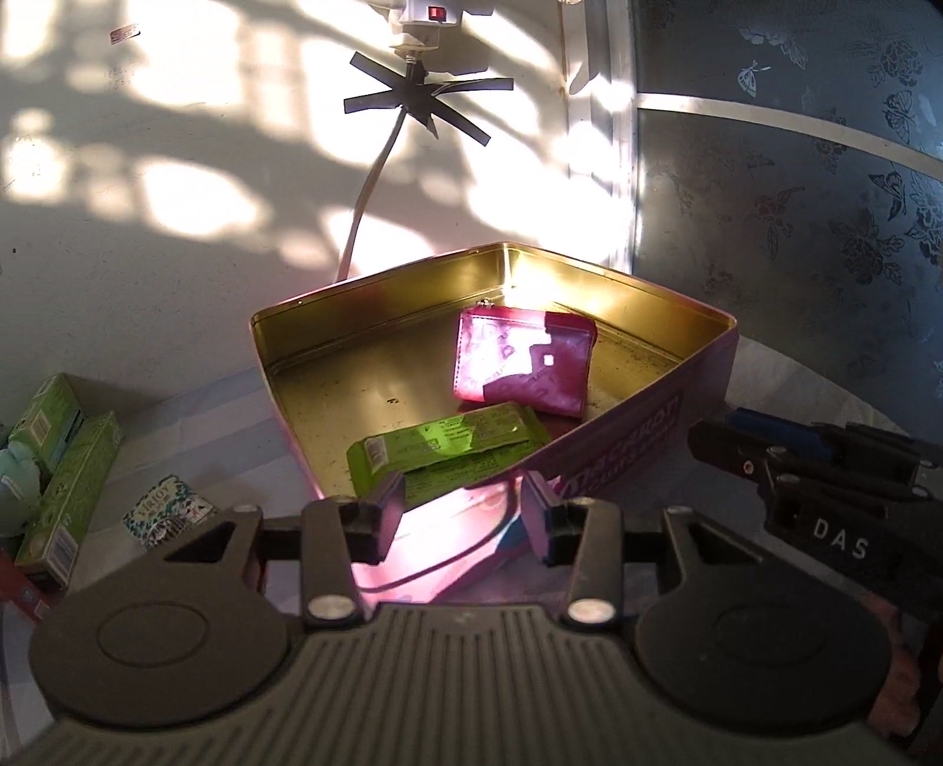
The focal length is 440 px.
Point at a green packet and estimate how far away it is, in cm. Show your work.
Position in the image: (443, 456)
Edges: (352, 482), (547, 433)
Size in the image = √((547 - 352)² + (482 - 433)²) = 201 px
True size ≈ 12.3 cm
Distance from the camera = focal length × true size / size in the image = 440 × 12.3 / 201 = 26.9 cm
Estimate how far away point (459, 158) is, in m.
0.496
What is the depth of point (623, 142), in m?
0.540
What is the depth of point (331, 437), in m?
0.321
